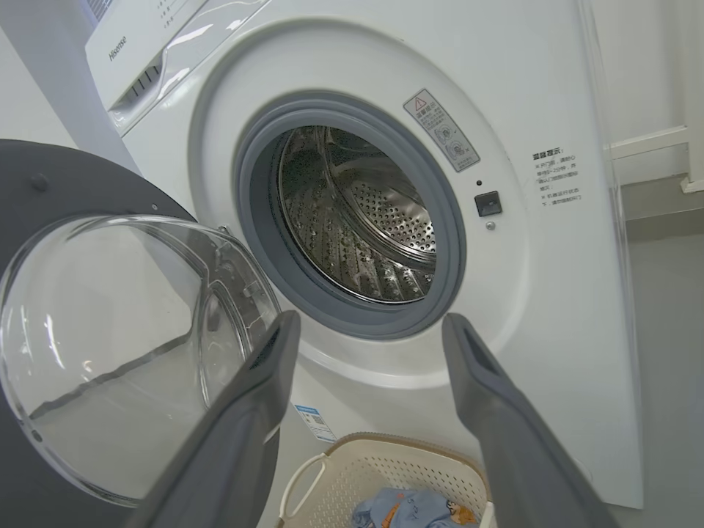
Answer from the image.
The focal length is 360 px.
Of the spot at pixel (487, 147) and the spot at pixel (292, 286), the one farther from the camera is the spot at pixel (292, 286).
The spot at pixel (616, 441) lies at roughly 38.4 cm from the camera.
The spot at pixel (350, 174) and the spot at pixel (292, 286) are 24.4 cm apart.
The spot at pixel (578, 442) and the spot at pixel (350, 174) differ in depth, and the closer of them is the spot at pixel (578, 442).
The distance between the lens and the spot at pixel (339, 379) is 58.9 cm.
The range from the camera to the spot at pixel (439, 496) is 51.2 cm.
